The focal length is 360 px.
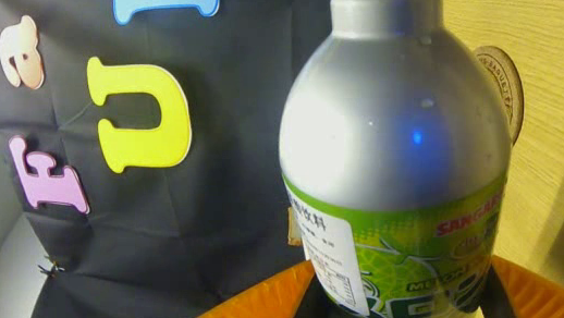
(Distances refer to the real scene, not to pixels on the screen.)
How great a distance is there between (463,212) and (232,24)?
0.760 metres

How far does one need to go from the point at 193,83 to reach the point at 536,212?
75.6cm

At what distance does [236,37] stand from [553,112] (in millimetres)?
692

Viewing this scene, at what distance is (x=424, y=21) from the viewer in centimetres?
7.3

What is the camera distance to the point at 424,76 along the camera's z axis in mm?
72

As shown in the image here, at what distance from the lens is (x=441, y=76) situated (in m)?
0.072

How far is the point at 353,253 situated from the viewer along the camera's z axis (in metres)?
0.091

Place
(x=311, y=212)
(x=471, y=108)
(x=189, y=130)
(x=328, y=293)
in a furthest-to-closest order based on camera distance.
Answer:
(x=189, y=130)
(x=328, y=293)
(x=311, y=212)
(x=471, y=108)

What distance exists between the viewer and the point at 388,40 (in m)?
0.075

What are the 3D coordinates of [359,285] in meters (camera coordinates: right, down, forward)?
(0.020, 0.044, 0.100)

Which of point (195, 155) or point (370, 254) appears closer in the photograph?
point (370, 254)

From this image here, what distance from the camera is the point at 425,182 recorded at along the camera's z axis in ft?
0.239

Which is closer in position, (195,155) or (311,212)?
(311,212)

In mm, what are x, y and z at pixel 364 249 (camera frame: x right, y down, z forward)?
(20, 27, 88)

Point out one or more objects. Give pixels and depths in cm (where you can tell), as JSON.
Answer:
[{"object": "coaster", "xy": [506, 86]}, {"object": "bottle", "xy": [396, 149], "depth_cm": 7.2}]

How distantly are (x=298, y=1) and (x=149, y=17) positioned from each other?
368mm

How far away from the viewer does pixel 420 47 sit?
0.073 metres

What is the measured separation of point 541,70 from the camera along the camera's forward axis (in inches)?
6.86
